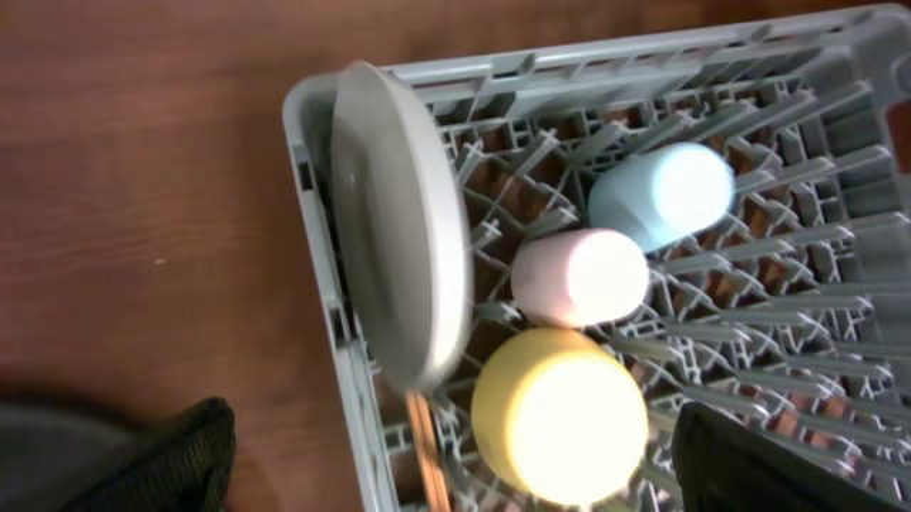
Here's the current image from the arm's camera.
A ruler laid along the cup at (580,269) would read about 9.8 centimetres.
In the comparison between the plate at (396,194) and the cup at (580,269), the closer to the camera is the plate.
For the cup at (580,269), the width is 6.0 centimetres.
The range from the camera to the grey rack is 39.6 centimetres.
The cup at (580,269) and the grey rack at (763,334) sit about 22.8 centimetres from each other.
